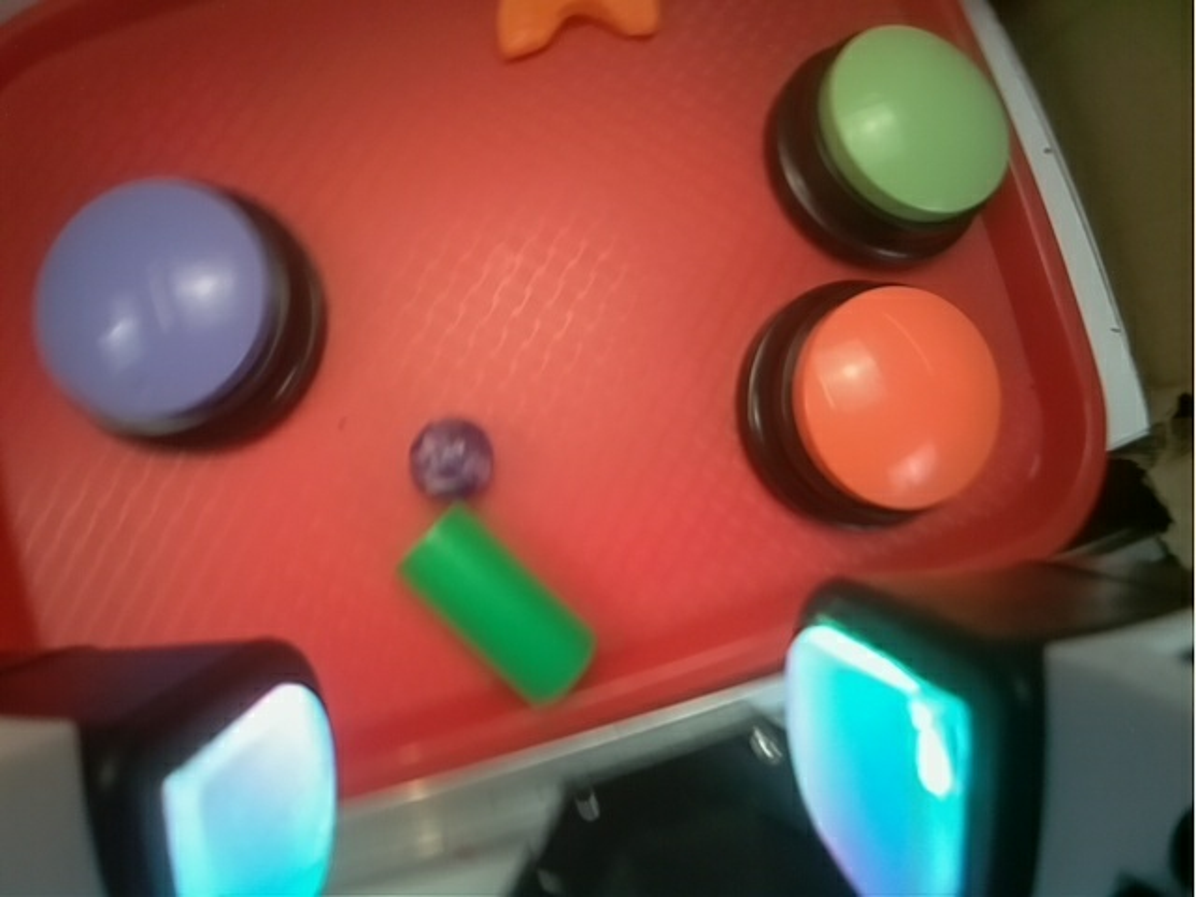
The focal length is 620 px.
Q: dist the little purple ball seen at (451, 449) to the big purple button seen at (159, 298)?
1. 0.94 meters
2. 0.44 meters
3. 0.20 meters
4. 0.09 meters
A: 4
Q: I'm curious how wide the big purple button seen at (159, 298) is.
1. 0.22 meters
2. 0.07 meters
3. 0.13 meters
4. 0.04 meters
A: 2
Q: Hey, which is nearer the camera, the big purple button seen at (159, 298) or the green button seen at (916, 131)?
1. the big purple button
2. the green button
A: 1
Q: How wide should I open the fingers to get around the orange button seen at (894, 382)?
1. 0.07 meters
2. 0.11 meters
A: 1
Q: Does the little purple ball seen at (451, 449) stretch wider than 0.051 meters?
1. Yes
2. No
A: 2
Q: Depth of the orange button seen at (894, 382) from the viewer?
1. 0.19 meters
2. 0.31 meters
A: 1
